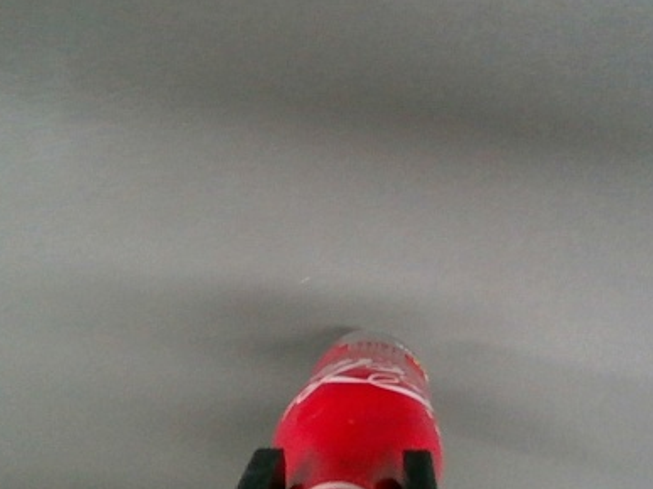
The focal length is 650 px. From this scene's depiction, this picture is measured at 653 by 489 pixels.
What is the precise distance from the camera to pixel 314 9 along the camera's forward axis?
34.9 cm

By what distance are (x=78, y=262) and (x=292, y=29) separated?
0.579 feet

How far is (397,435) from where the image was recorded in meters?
0.157

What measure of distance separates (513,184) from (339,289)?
108 millimetres

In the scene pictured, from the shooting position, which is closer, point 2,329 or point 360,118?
point 360,118

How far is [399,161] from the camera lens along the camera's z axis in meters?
0.346

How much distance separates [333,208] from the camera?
353mm

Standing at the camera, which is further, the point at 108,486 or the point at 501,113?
the point at 108,486

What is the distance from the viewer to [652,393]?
0.330 metres

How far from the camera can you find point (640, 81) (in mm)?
324

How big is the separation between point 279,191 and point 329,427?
214 millimetres

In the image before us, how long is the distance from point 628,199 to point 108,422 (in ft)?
1.027

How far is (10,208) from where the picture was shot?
383 mm

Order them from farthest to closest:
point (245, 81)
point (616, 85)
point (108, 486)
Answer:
point (108, 486), point (245, 81), point (616, 85)

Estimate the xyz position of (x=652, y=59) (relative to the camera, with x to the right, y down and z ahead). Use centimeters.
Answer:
(16.7, -9.5, 32.3)

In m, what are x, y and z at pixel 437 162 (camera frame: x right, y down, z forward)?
(0.059, -0.043, 0.343)

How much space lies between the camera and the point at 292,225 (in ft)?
1.171

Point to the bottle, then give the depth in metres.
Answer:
(358, 410), 0.164 metres
